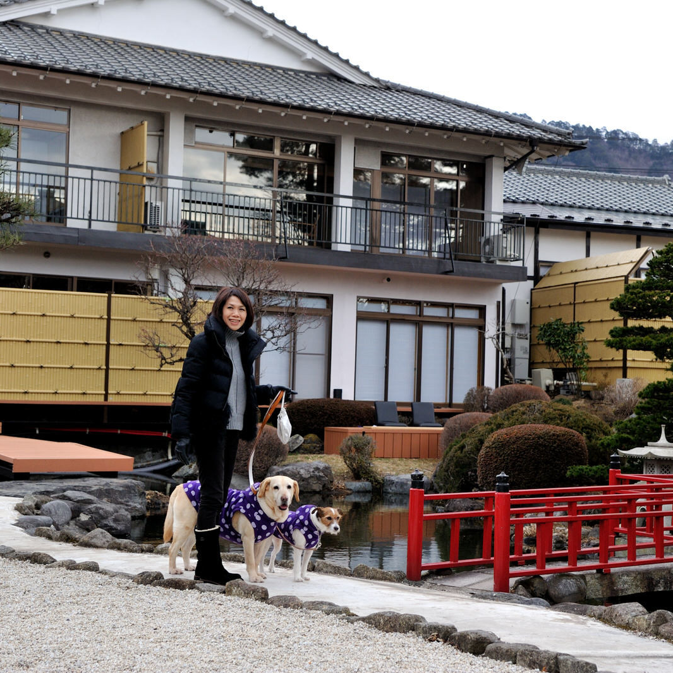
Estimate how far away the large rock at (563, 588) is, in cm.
835.9
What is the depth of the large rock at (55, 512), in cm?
1064.8
